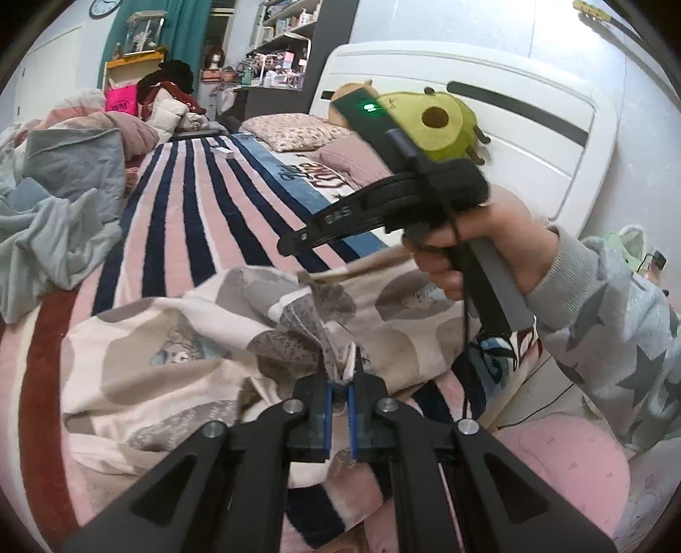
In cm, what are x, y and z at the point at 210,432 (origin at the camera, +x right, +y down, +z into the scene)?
(-3.9, 4.4, 6.3)

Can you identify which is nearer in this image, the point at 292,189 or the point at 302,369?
the point at 302,369

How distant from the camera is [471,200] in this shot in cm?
14.2

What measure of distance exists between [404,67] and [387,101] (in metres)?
0.362

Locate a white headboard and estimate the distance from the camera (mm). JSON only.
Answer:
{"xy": [532, 141], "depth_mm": 529}

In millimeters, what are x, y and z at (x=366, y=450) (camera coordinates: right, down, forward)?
(8, 49, 67)

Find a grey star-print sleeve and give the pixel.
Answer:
(605,315)

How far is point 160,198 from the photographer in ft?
1.473

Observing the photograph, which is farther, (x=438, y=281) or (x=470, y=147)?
(x=470, y=147)

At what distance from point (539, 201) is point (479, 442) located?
2.652 ft

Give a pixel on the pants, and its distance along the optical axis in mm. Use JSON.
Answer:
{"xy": [162, 357], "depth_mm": 159}

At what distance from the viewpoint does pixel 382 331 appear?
232 millimetres

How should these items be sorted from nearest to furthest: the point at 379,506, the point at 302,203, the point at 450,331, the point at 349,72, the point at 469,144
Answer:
1. the point at 379,506
2. the point at 450,331
3. the point at 302,203
4. the point at 469,144
5. the point at 349,72

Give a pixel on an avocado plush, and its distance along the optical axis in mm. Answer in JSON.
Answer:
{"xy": [434, 121], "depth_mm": 632}

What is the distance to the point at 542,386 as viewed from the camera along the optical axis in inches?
18.22

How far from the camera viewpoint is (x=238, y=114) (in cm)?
128.5

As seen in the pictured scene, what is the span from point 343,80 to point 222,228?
4.097ft

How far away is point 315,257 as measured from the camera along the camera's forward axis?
357 millimetres

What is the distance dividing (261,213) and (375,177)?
294 mm

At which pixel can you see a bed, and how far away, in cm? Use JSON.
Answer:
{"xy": [179, 221], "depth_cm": 38.1}

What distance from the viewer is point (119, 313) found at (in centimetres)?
17.3

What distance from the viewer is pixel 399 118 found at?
67.5 centimetres
